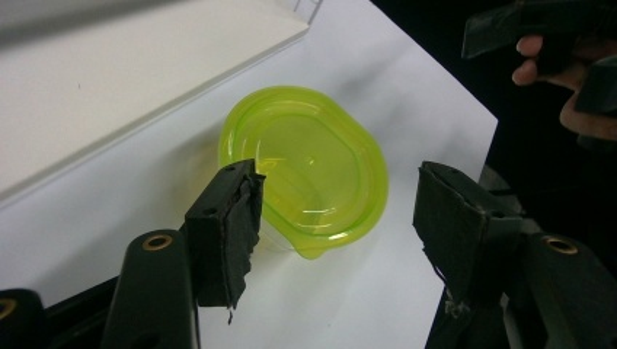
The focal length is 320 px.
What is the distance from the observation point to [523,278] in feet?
0.216

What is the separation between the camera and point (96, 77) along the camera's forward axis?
20.0 cm

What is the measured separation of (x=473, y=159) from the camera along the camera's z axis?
37.6cm

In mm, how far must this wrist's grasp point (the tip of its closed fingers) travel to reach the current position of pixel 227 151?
73

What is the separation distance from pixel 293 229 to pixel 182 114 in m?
0.134

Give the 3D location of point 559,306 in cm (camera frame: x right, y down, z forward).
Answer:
(4.1, 2.1, 5.1)

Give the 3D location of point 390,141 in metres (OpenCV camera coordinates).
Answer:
(0.084, -0.034, 0.323)

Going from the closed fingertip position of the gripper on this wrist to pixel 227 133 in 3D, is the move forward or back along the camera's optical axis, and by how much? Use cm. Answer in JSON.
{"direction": "forward", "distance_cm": 5.3}

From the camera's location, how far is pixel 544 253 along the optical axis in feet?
0.202

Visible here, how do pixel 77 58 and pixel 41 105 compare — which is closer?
pixel 41 105

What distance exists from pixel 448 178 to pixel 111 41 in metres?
0.238

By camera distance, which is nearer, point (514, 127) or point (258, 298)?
point (258, 298)

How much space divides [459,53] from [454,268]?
125.2cm

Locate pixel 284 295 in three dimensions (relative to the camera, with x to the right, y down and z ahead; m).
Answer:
(-0.015, 0.077, 0.200)

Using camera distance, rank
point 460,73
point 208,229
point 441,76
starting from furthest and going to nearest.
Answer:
point 460,73 > point 441,76 > point 208,229

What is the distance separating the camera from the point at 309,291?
0.209m

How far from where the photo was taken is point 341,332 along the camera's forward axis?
205mm

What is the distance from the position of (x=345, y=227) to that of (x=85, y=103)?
0.171 m

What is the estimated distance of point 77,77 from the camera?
19.4cm

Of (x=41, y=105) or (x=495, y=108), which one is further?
(x=495, y=108)

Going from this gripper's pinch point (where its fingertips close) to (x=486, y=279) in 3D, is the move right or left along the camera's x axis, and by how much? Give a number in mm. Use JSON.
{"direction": "right", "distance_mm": 31}

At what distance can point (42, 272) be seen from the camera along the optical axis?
0.153 m

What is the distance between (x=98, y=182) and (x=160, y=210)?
3.8cm

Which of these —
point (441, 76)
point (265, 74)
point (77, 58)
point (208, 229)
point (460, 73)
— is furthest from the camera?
point (460, 73)

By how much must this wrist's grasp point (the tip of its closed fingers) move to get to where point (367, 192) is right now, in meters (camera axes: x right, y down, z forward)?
(0.026, 0.003, 0.079)

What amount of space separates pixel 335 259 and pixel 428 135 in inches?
8.02

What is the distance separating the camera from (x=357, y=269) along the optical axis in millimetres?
233
